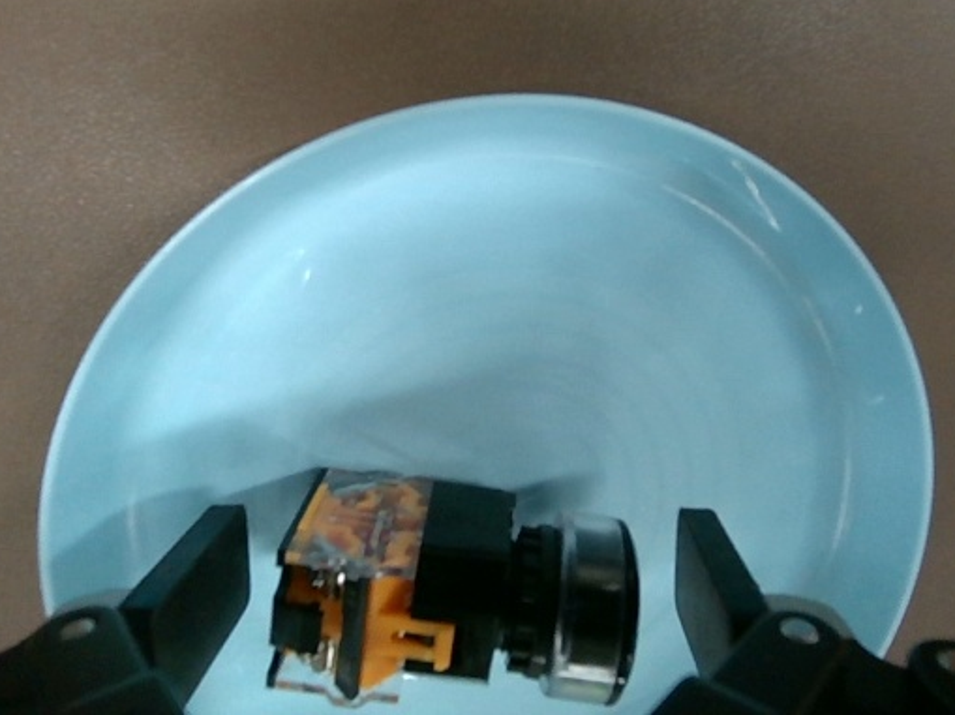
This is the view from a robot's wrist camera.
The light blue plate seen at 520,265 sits seven centimetres from the gripper's fingertips.
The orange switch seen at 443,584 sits three centimetres from the gripper's fingertips.
